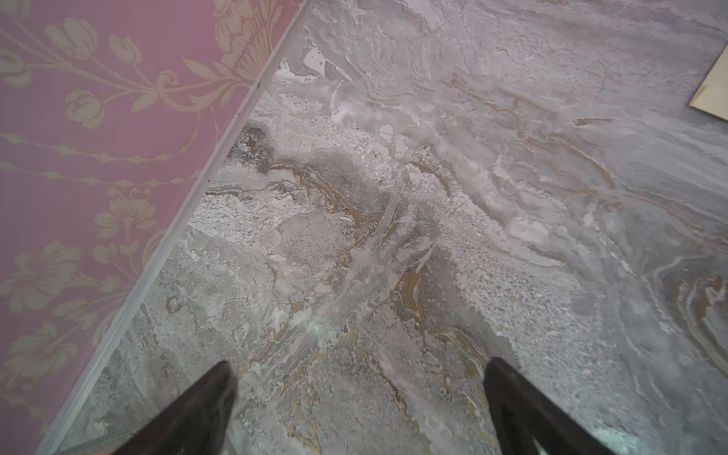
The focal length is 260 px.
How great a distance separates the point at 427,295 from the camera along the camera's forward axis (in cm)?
16.9

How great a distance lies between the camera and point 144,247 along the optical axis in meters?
0.254

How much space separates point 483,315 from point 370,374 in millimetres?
78

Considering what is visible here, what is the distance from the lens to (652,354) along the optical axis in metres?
0.142

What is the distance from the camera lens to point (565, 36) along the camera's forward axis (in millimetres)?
214

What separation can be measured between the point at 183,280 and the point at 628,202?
31.6 centimetres

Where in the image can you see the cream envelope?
(717, 90)

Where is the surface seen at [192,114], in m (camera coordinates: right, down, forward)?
(-0.176, -0.108, 0.261)

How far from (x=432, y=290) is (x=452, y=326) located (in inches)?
0.91

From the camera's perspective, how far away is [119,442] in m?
0.160

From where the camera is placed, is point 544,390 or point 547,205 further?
point 547,205

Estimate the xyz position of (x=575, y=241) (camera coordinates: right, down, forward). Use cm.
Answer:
(13.3, 0.8, 16.5)

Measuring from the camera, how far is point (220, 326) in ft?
0.606

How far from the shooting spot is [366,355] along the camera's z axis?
0.537 feet

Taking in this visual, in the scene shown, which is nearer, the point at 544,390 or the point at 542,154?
the point at 544,390

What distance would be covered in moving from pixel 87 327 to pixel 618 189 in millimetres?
432

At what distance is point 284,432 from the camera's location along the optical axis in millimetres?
158

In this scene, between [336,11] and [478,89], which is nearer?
[478,89]
